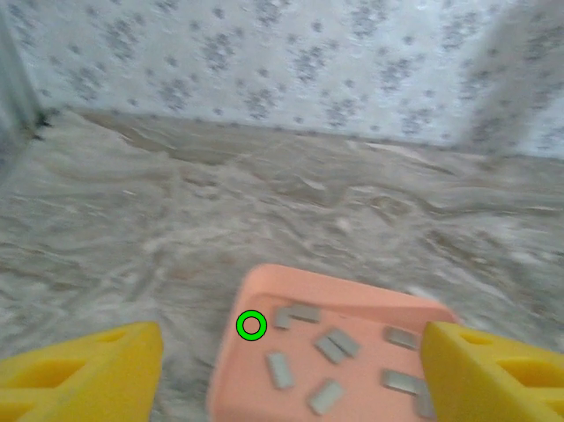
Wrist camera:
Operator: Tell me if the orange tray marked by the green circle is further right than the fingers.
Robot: No.
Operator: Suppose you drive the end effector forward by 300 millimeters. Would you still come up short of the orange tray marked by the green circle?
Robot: No.
